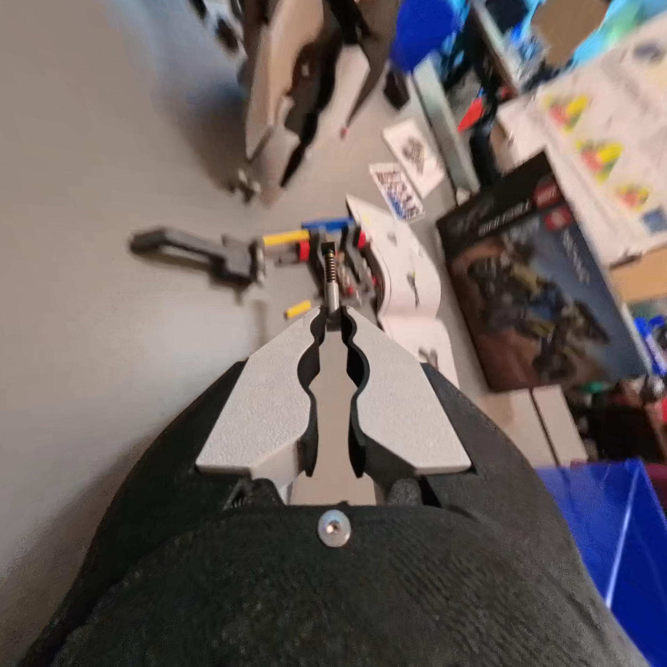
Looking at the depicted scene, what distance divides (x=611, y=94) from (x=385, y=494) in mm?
598

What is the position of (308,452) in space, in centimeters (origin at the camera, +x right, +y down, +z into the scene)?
(-0.7, 3.2, 7.5)

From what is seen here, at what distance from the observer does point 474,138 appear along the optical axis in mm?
2058

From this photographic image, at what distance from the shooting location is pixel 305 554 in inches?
1.83

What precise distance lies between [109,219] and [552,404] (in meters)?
0.644

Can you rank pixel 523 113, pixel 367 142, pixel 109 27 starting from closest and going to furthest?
pixel 109 27 → pixel 367 142 → pixel 523 113

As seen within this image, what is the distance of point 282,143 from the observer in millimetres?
250

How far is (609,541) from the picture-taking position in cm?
19.8

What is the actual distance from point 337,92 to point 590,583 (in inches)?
9.96

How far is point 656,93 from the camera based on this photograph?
36.1 centimetres

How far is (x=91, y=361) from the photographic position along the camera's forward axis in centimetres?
12.5

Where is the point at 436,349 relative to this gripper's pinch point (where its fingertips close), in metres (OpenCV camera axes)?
(0.110, 0.031, 0.146)

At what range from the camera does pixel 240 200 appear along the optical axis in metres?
0.203

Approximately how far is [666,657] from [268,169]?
636mm

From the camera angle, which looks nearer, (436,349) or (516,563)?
(516,563)

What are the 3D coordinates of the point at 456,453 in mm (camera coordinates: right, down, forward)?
(29, 28, 66)

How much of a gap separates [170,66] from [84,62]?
0.057 m

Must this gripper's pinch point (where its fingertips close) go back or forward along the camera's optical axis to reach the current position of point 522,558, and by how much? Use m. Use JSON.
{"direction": "back", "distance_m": 0.106}

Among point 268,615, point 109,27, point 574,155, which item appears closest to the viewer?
point 268,615

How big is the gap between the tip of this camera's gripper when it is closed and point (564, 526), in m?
0.120

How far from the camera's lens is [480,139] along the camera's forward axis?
204.8cm

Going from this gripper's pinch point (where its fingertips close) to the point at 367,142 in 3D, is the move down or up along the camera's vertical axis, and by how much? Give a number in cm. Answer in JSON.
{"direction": "up", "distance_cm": 22.9}

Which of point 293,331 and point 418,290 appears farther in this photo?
point 418,290

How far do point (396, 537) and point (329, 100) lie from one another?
0.240m

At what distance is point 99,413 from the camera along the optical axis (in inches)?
4.79

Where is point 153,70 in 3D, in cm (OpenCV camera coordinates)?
(-12.2, -17.9, 19.0)

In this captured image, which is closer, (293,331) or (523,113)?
(293,331)
